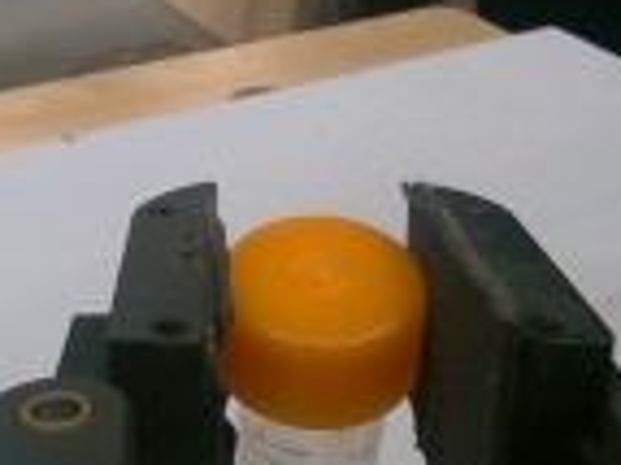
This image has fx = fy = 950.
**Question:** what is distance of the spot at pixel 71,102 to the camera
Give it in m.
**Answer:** roughly 0.569 m

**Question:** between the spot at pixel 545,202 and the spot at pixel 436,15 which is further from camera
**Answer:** the spot at pixel 436,15

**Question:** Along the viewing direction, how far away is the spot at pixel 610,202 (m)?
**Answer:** roughly 0.520 m

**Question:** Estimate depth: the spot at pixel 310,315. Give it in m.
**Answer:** roughly 0.097 m

